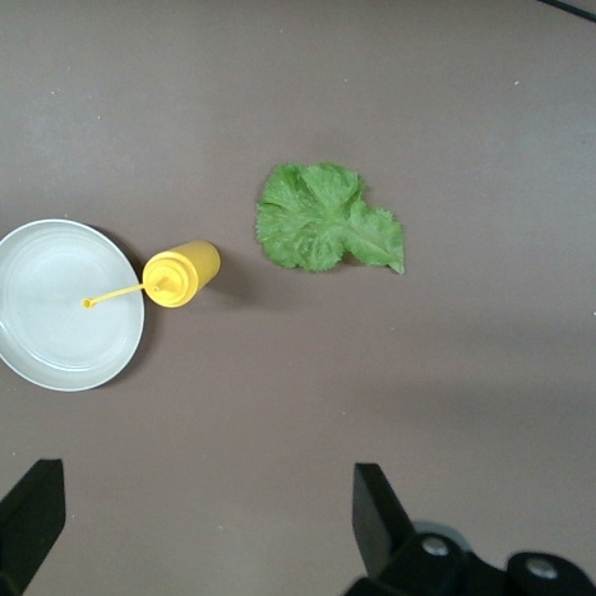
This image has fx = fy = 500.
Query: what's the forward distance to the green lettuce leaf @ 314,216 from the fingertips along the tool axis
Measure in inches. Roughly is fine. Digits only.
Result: 14
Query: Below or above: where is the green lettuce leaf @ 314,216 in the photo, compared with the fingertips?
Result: above
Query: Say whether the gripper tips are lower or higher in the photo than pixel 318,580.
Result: higher
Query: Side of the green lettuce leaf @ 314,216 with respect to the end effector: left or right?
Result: right
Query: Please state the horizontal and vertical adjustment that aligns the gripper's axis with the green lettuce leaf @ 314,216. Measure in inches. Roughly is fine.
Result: 3 to the right / 4 up
